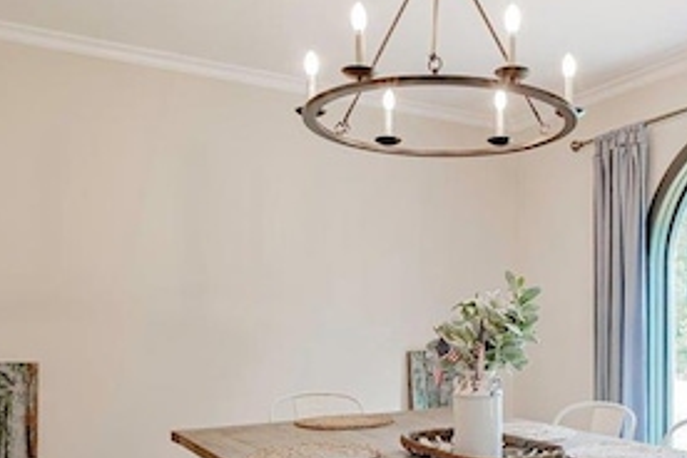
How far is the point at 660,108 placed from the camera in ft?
12.5

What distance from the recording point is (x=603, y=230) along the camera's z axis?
157 inches

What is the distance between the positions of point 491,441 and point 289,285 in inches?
92.5

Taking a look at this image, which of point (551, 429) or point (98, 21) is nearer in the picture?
point (551, 429)

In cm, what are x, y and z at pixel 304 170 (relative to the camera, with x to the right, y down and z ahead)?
(-18, -31, 435)

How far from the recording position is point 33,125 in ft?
12.7

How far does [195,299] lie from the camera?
4.03m

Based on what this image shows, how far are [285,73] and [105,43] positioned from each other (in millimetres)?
872

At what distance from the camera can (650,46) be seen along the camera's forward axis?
3.56 meters

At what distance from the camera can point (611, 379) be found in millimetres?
3800

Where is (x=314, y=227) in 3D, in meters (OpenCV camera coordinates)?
(-0.13, 0.01, 4.34)

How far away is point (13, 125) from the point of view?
3844mm

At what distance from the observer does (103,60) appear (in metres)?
4.02

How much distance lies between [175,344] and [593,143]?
2.61 meters

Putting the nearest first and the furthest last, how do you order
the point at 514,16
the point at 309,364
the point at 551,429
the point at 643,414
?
the point at 514,16, the point at 551,429, the point at 643,414, the point at 309,364

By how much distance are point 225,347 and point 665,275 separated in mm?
2440

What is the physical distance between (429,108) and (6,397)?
9.18 feet

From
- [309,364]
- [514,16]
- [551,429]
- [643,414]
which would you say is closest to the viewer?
[514,16]

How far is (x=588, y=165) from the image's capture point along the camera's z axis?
4.31 meters

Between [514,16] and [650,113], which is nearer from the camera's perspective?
[514,16]

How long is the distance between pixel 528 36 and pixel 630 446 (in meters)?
2.11

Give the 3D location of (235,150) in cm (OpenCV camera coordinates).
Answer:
(-54, -39, 422)
